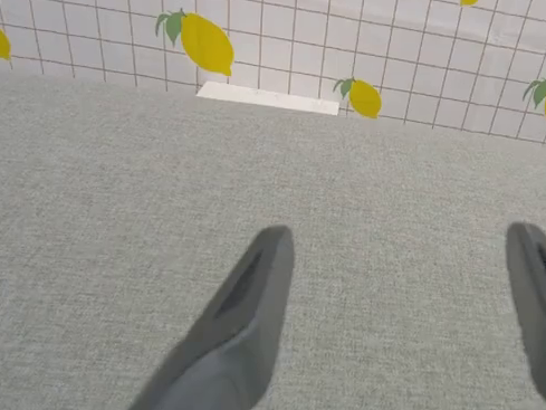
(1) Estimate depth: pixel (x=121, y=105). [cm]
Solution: Somewhere near 37.1 cm.
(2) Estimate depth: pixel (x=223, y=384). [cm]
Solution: Somewhere near 7.9 cm.
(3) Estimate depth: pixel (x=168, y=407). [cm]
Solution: Somewhere near 7.4 cm.
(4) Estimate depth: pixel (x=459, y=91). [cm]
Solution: Somewhere near 83.7 cm.
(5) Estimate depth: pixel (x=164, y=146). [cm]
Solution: Somewhere near 32.3 cm.
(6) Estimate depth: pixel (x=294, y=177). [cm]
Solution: Somewhere near 30.2 cm.
